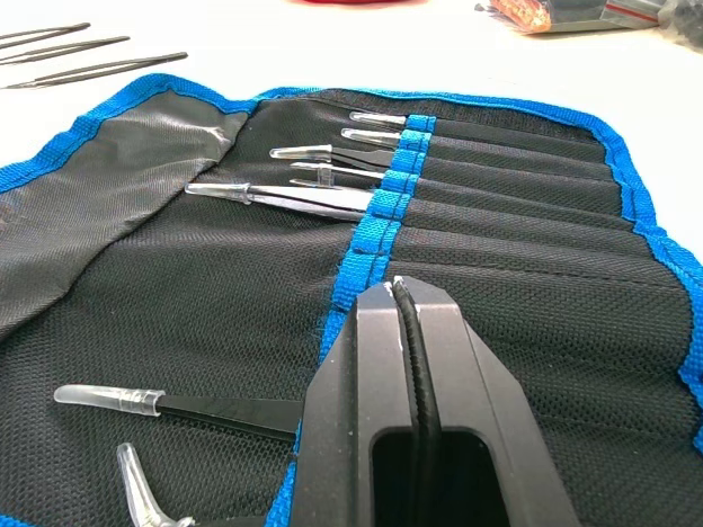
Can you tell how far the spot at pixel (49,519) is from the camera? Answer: That's 8.1cm.
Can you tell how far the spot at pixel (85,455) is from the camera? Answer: That's 9.0cm.
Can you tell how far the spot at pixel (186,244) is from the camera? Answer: That's 13.3cm.
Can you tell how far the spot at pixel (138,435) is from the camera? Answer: That's 9.4cm.
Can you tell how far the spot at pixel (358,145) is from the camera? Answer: That's 18.6cm.
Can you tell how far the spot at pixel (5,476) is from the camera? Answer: That's 8.5cm.
